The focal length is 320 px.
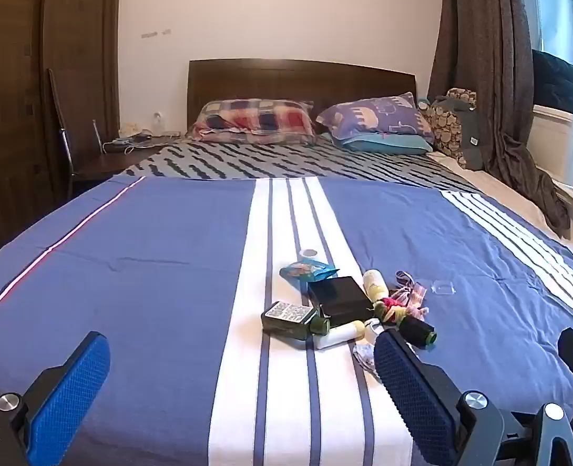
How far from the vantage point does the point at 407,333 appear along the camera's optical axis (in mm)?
375

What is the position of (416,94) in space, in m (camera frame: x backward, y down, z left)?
(-1.916, -0.916, -0.890)

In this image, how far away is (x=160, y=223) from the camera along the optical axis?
0.671 metres

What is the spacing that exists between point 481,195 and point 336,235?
2.661 feet

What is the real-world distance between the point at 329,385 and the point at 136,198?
0.727 m

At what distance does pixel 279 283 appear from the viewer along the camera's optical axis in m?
0.493

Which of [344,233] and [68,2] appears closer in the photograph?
[344,233]

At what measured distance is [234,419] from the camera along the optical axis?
0.271 metres

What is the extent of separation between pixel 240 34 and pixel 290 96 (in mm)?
536

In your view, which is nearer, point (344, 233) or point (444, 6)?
point (344, 233)

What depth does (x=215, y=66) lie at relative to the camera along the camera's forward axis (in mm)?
1826

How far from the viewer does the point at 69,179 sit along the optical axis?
137.9cm

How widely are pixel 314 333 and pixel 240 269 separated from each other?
0.199 metres

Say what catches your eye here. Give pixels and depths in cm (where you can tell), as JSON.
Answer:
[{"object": "green bottle", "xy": [290, 318], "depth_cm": 37.1}, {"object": "teal snack wrapper", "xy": [306, 271], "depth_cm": 46.1}, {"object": "black thread spool", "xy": [417, 328]}, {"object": "black box", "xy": [341, 296], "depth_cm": 43.1}]

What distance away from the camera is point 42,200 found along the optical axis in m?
1.319

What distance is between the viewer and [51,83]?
46.66 inches

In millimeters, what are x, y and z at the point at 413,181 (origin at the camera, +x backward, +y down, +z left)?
(-1193, -200, -503)

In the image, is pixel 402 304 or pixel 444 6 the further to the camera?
pixel 444 6
